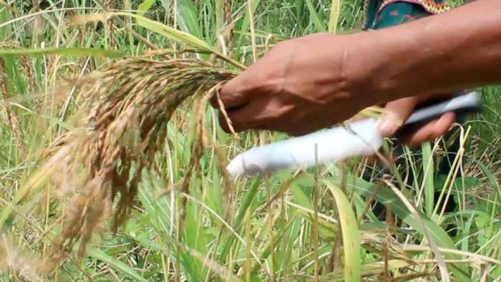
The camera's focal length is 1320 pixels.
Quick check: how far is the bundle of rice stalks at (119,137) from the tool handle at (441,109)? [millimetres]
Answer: 260
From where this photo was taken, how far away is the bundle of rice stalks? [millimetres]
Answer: 917
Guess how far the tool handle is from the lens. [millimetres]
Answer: 1020
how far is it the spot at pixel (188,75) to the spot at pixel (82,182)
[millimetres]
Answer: 108
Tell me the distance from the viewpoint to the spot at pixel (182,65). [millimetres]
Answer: 954
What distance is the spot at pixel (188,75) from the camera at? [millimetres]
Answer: 952
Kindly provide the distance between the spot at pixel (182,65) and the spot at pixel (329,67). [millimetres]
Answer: 123
